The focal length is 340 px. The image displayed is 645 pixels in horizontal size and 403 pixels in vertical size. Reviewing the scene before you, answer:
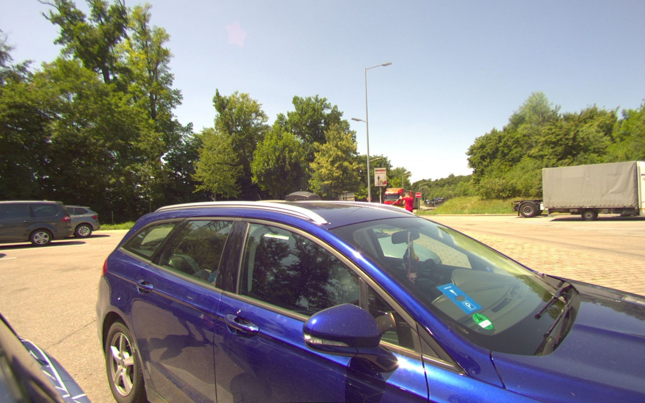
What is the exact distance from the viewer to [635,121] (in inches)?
1348

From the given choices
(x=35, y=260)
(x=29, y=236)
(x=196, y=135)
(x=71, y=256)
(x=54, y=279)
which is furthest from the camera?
(x=196, y=135)

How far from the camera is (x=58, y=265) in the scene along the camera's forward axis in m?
8.66

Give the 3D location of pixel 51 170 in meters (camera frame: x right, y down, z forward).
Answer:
(-19.30, -2.13, 24.28)

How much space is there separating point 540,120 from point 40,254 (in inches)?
1995

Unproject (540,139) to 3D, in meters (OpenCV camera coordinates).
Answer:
(25.48, -6.75, 38.37)

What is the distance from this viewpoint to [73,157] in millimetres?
25611

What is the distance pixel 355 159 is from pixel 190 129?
88.9 ft

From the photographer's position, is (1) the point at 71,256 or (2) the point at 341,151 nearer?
(1) the point at 71,256

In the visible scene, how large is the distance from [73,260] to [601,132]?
152 ft

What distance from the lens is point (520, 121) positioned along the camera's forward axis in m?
48.2

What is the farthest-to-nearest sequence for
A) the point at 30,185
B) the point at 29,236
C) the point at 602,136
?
the point at 602,136, the point at 30,185, the point at 29,236

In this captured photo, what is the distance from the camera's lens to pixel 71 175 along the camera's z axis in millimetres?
23692

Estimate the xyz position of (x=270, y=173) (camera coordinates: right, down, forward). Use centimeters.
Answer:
(-484, -272, 3462)

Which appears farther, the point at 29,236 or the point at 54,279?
the point at 29,236

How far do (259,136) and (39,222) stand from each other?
39225 millimetres

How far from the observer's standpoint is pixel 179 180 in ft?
135

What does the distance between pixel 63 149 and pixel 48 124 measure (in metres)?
4.09

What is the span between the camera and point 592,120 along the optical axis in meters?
39.2

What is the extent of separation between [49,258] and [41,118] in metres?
23.0

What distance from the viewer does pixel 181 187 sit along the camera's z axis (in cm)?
3802

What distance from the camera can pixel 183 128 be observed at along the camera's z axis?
142ft

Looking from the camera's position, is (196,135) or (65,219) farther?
(196,135)
